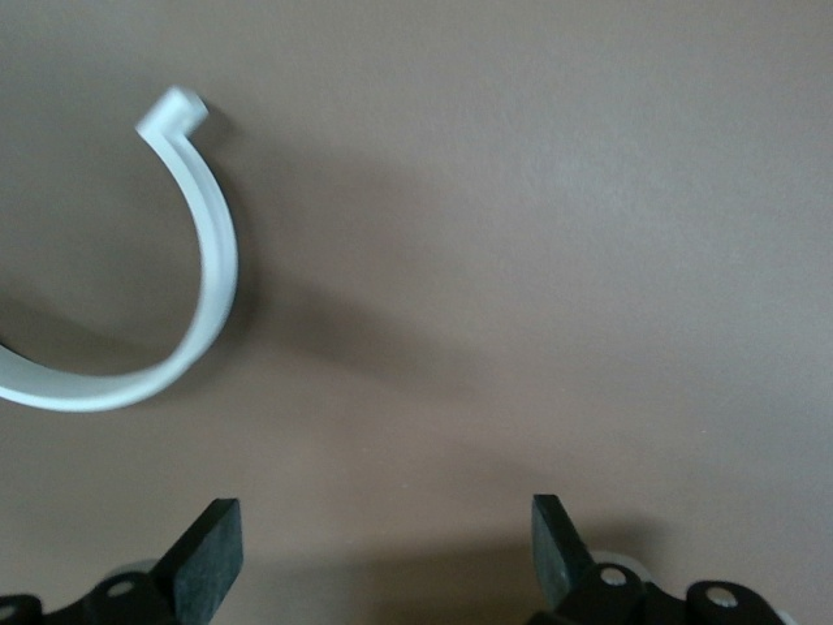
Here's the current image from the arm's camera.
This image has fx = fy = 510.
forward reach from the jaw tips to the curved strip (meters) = 0.092
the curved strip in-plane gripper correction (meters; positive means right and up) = [-0.188, 0.021]
